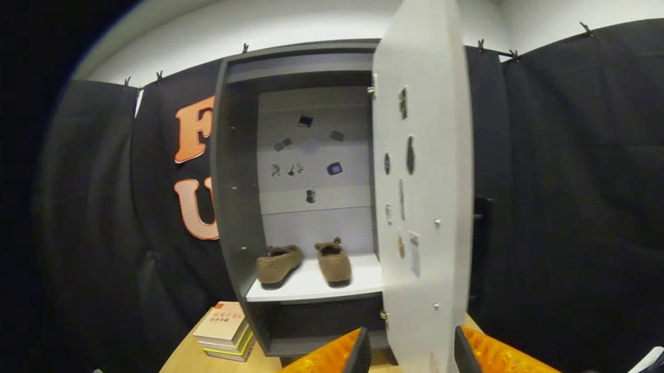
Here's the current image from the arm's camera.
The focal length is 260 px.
### From this vantage point, how far off is the spot at (590, 332), in millimeters?
Roughly 463 mm

### The shelf @ (313, 288) further away than the door @ (422, 187)?
Yes

### What is the direct line distance between the shelf @ (313, 288) and the door @ (422, 187), in millimeters?
Roughly 424 mm

### Roughly how far is the spot at (538, 59) from the cabinet @ (235, 187) in the actual scene, in millimeters?
Roughly 1262 mm

### Has the cabinet @ (235, 187) got more than 1000 mm of space between it and the camera?
No

### What's the camera's distance to the spot at (477, 120), in millimeters?
Roughly 962 mm

### How far is the spot at (206, 96) to the spot at (477, 120), in millimeters?
Roughly 1154 mm

### Say the depth of the spot at (478, 122). Use millimeters.
Roughly 962 mm

